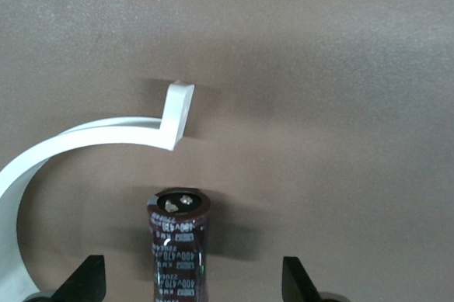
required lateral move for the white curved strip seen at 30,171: left
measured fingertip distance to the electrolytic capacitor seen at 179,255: 34 millimeters
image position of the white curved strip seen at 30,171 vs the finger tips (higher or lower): higher
